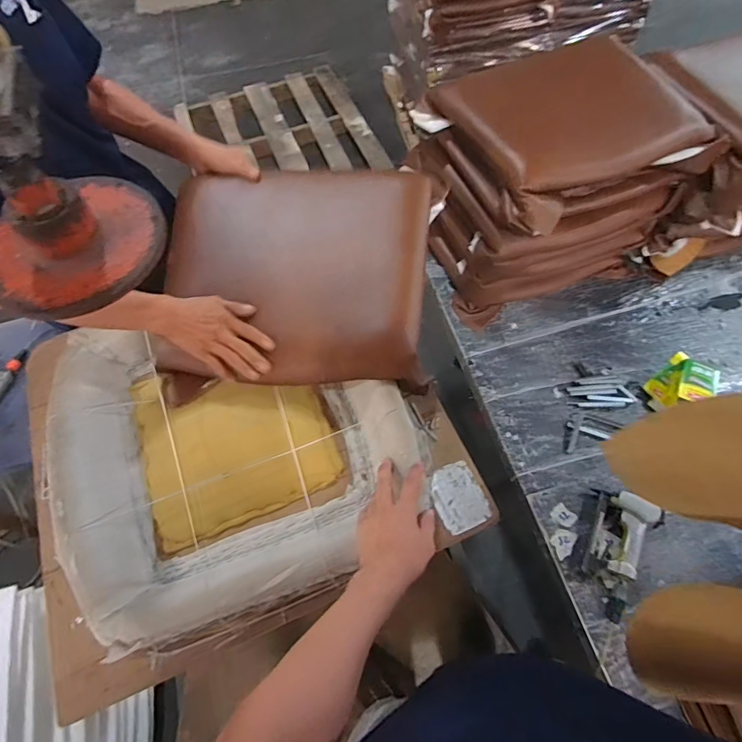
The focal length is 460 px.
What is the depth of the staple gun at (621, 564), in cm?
92.3
